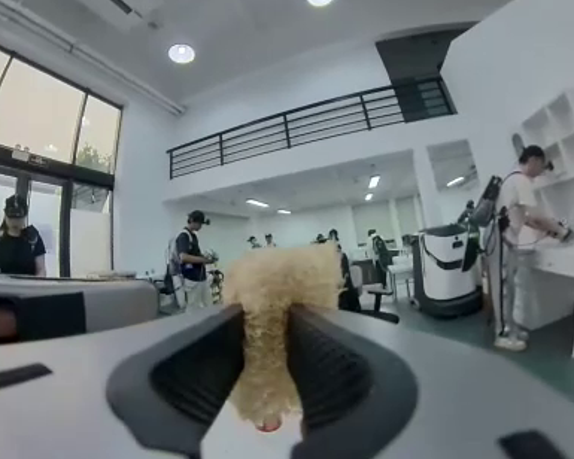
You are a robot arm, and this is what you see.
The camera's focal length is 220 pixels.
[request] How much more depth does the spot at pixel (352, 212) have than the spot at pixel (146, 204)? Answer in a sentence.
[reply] Depth-wise, the spot at pixel (352, 212) exceeds the spot at pixel (146, 204) by 4.3 ft.
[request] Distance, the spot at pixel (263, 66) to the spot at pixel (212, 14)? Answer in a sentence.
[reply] The direct distance between the spot at pixel (263, 66) and the spot at pixel (212, 14) works out to 5.3 ft.
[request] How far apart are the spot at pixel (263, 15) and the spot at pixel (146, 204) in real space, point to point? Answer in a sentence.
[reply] Measured in 3D, the distance from the spot at pixel (263, 15) to the spot at pixel (146, 204) is 14.6 ft.
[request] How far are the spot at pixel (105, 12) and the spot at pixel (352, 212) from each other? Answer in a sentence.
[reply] From the spot at pixel (105, 12) to the spot at pixel (352, 212) it is 21.5 ft.
